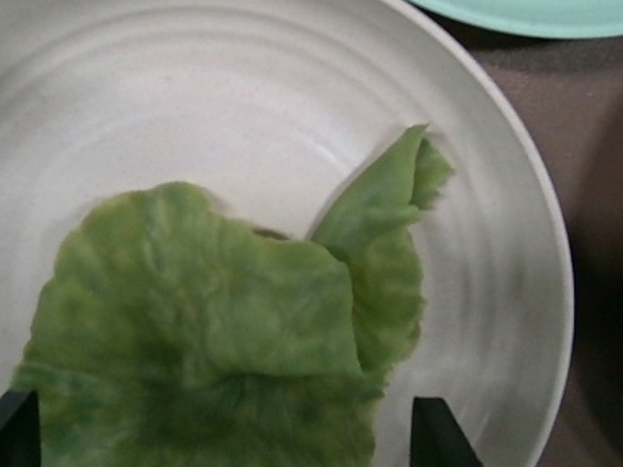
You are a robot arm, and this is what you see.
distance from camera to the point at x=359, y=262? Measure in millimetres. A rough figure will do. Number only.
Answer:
170
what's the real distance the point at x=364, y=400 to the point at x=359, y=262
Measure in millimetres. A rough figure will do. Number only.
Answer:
40
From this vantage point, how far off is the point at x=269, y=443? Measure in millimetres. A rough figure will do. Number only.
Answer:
186
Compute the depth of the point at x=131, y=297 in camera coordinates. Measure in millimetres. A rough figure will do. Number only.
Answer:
171
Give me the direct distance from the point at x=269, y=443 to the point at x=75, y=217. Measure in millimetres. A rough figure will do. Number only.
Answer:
85
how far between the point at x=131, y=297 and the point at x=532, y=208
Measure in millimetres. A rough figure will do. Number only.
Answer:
109
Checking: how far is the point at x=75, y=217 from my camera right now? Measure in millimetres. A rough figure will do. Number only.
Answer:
173
